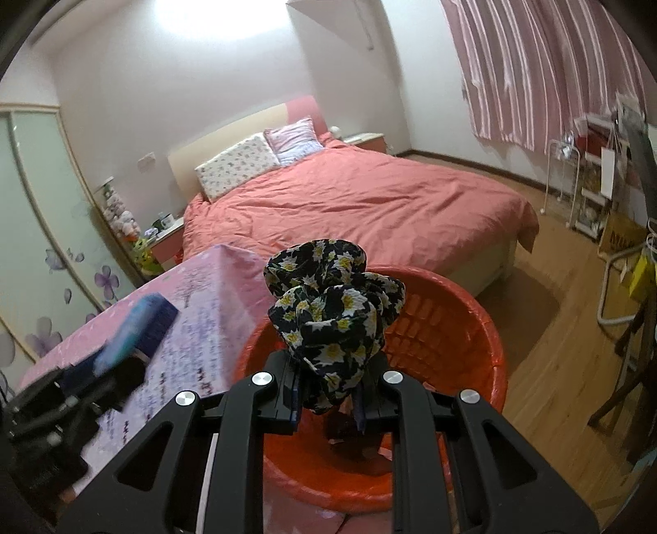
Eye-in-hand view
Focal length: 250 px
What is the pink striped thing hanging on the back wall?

A curtain

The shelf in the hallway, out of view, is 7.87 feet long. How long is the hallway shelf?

7.87 feet

farther from camera: the orange basket located at <448, 329> or the coral cover located at <361, 197>?

The coral cover

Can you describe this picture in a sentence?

A black gripper holds a dark floral cloth over an orange basket in a bedroom with a coral-covered bed, striped pink curtains and a wooden floor.

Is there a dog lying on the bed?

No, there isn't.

What is the Euclidean distance between the coral cover located at <361, 197> and the orange basket located at <448, 329>?

89.2 cm

